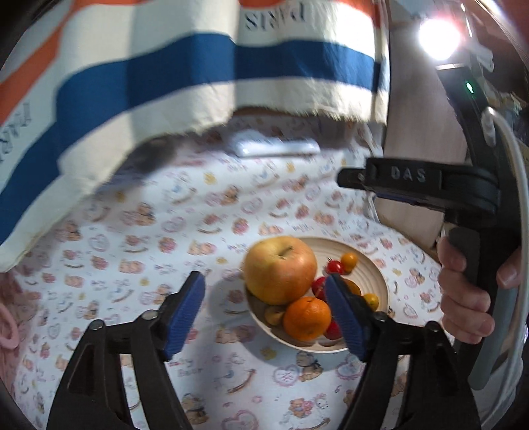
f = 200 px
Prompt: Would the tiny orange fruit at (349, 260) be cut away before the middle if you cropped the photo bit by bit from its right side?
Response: yes

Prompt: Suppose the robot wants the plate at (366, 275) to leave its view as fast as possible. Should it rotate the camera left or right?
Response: left

